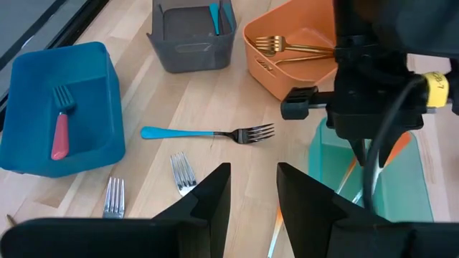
In photo terms, if a rope tied to the pink-handled fork at pixel (60, 129) is pulled rightwards, does the pink-handled fork at pixel (60, 129) move toward the centre or away from the centre? Format: JSON
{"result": "toward the centre"}
If the gripper was sweeping leftward in the camera view to line up with the blue-handled fork at pixel (208, 134) and stopped now, which describes its error, overshot or stopped short? Format: JSON
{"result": "stopped short"}
In the camera's view, which direction should the gripper travel to reach the blue-handled fork at pixel (208, 134), right or left? Format: JSON
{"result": "left"}
